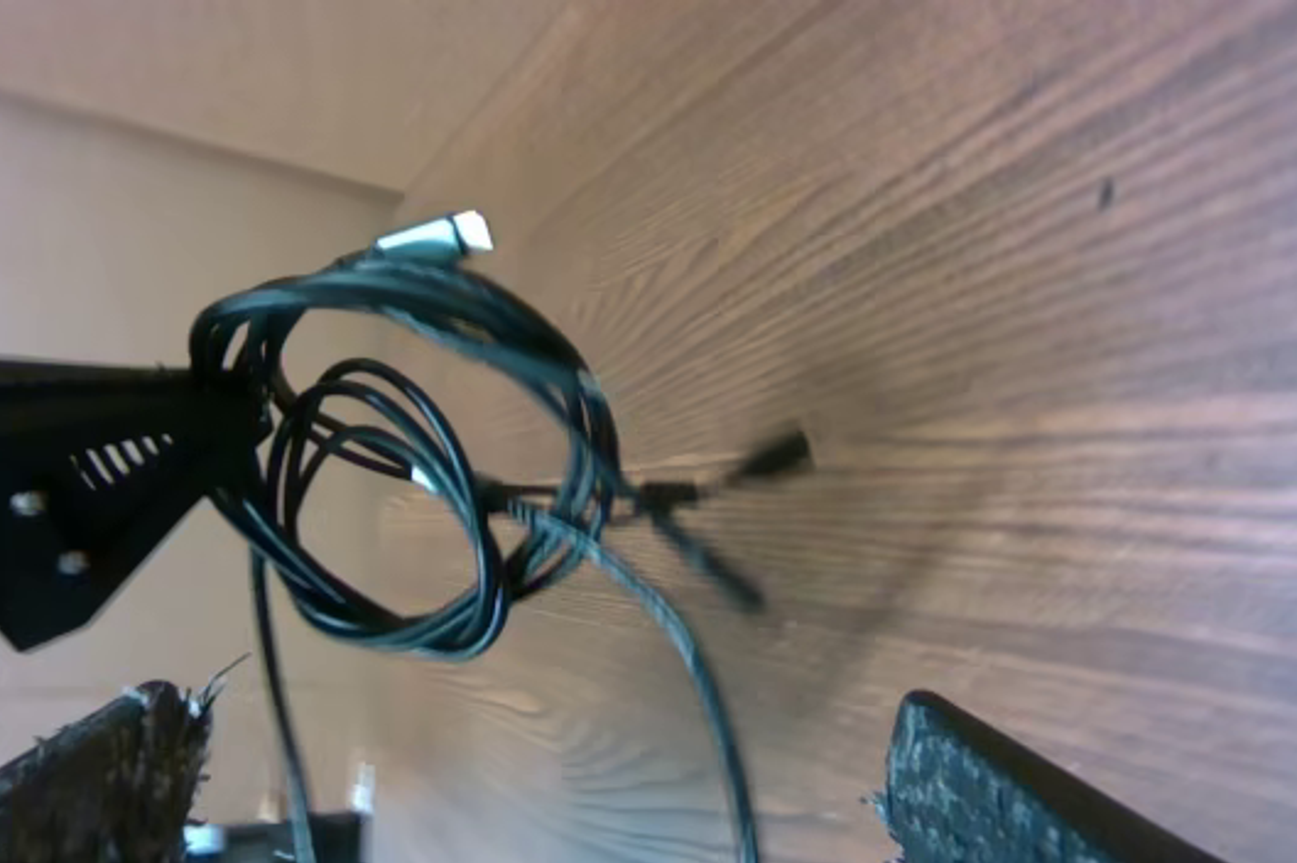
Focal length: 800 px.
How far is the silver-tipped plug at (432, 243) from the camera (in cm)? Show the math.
Physical span ≈ 2.4 cm
Edges: (391, 256), (487, 228)
Span in pixels = √((487 - 391)² + (256 - 228)²) = 100 px
Distance from the camera = focal length · physical span / span in pixels = 800 · 2.4 / 100 = 19.2 cm
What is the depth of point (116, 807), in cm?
7.6
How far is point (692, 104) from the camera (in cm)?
46.7
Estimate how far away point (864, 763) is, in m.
0.325
